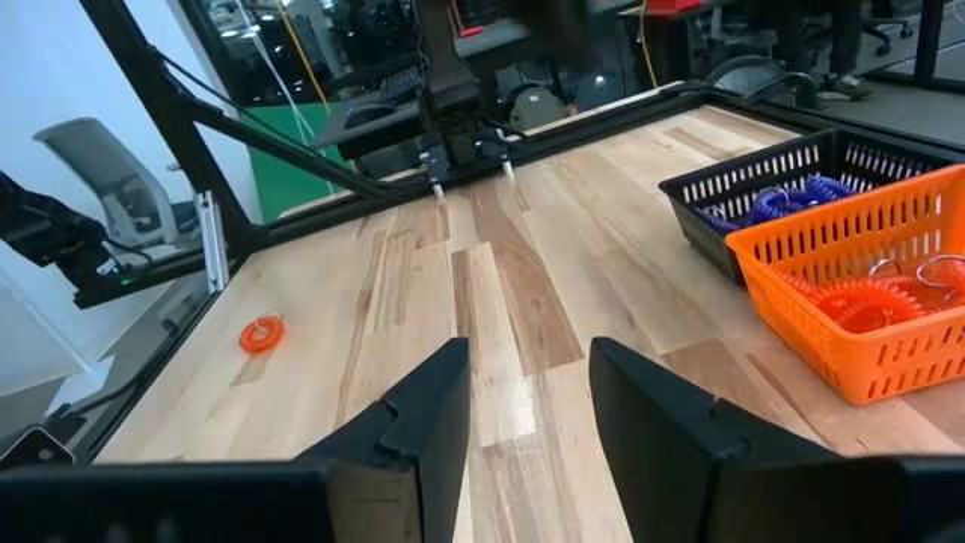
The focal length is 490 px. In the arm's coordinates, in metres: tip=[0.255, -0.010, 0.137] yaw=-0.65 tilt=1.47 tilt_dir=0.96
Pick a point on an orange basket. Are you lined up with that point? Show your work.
Orange basket: at (899, 223)
Spot straight below the gripper: below the image
Error right in the image ≈ 0.219 m
Error up in the image ≈ 0.198 m
Image right, in the arm's axes = (cos(yaw), sin(yaw)) = (cos(-0.65), sin(-0.65)) = (0.796, -0.605)
Image up, in the arm's axes = (-sin(yaw), cos(yaw)) = (0.605, 0.796)
Move = error right × image right + error up × image up = 0.219 × (0.796, -0.605) + 0.198 × (0.605, 0.796) = (0.294, 0.025) m
Goal = tip + move = (0.255, -0.010) + (0.294, 0.025) = (0.549, 0.015) m
Length of the move = √(0.294² + 0.025²) = 0.295 m
Lined up (within 0.02 m)? 0.295 ≥ 0.02, so no
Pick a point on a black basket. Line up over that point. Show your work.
Black basket: at (869, 163)
Spot straight below the gripper: below the image
Error right in the image ≈ 0.253 m
Error up in the image ≈ 0.279 m
Image right, in the arm's axes = (cos(yaw), sin(yaw)) = (cos(-0.65), sin(-0.65)) = (0.796, -0.605)
Image up, in the arm's axes = (-sin(yaw), cos(yaw)) = (0.605, 0.796)
Move = error right × image right + error up × image up = 0.253 × (0.796, -0.605) + 0.279 × (0.605, 0.796) = (0.370, 0.069) m
Goal = tip + move = (0.255, -0.010) + (0.370, 0.069) = (0.625, 0.059) m
Length of the move = √(0.370² + 0.069²) = 0.376 m
Lined up before moving (within 0.02 m)? 0.376 ≥ 0.02, so no
